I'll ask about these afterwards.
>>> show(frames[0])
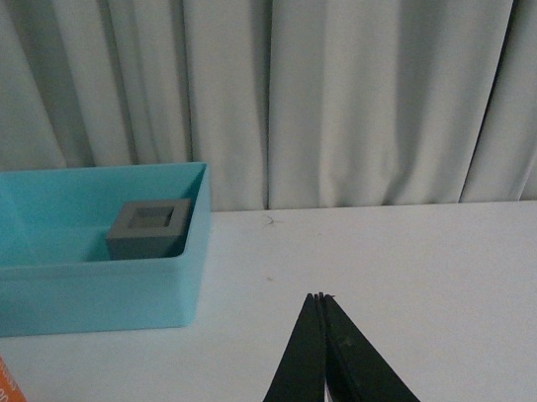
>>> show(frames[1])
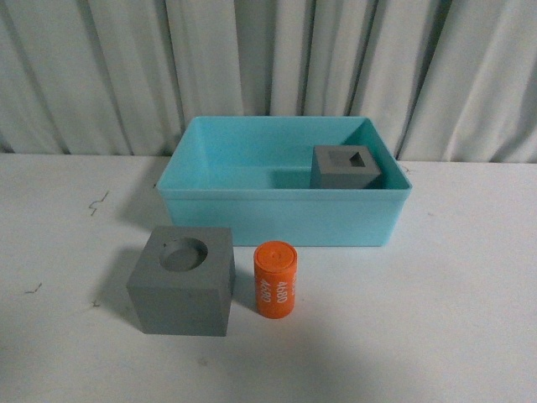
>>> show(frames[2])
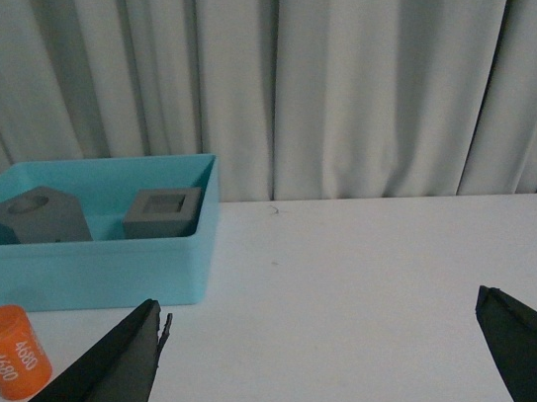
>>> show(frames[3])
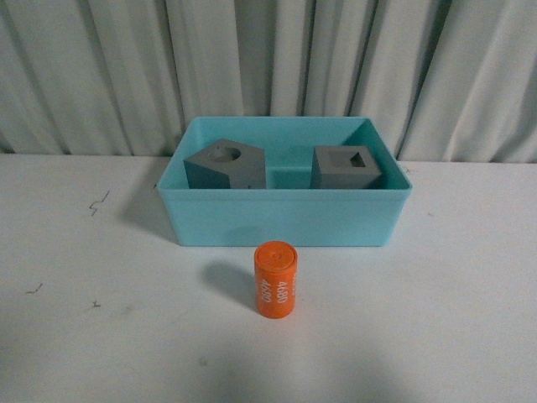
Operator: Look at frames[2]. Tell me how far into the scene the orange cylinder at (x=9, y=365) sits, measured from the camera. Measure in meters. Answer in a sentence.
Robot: Its depth is about 0.349 m.
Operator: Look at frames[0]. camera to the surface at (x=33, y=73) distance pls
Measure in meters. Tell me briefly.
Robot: Roughly 0.545 m.
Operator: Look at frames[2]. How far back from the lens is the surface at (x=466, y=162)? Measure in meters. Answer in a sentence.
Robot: I'd say 0.671 m.
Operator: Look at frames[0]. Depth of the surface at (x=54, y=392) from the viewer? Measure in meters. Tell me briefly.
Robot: About 0.376 m.
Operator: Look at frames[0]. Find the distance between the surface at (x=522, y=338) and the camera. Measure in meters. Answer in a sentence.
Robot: I'd say 0.420 m.
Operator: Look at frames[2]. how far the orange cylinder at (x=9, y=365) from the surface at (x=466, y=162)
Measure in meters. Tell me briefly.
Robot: Best guess: 0.691 m.
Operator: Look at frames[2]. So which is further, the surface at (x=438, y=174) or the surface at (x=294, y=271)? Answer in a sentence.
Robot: The more distant is the surface at (x=438, y=174).
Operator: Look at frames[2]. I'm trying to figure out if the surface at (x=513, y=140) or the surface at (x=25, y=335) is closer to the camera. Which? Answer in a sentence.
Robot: I'd say the surface at (x=25, y=335).
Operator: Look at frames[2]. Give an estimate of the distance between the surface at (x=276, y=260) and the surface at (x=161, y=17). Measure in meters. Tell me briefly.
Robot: Straight line: 0.362 m.
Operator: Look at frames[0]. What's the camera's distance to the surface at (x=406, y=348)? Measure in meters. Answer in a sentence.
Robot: Its depth is about 0.413 m.
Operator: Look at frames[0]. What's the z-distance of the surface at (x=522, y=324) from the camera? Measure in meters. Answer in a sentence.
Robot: That's 0.438 m.
